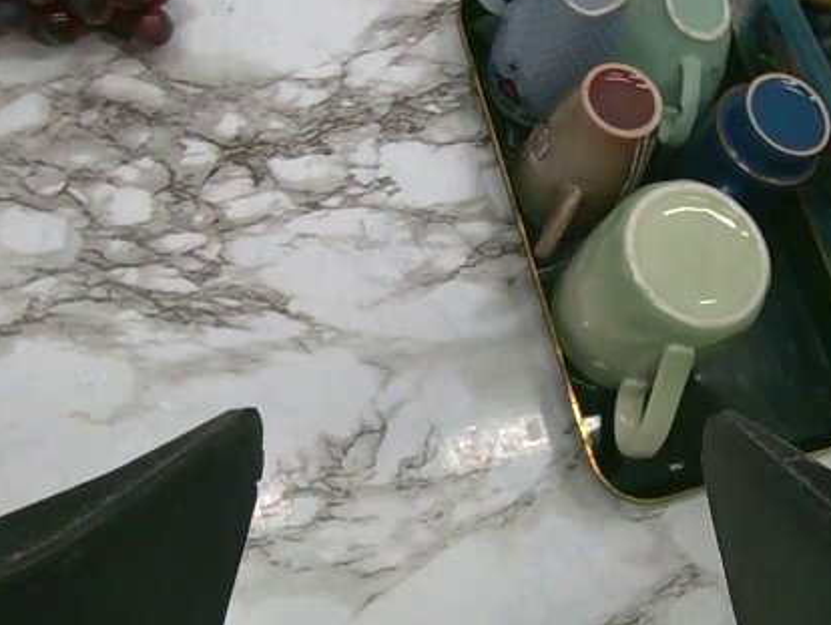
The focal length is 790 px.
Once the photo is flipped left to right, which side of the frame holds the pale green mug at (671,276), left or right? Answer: Left
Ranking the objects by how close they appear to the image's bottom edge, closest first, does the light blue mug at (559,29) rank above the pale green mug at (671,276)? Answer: No
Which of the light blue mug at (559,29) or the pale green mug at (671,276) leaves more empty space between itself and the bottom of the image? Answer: The light blue mug
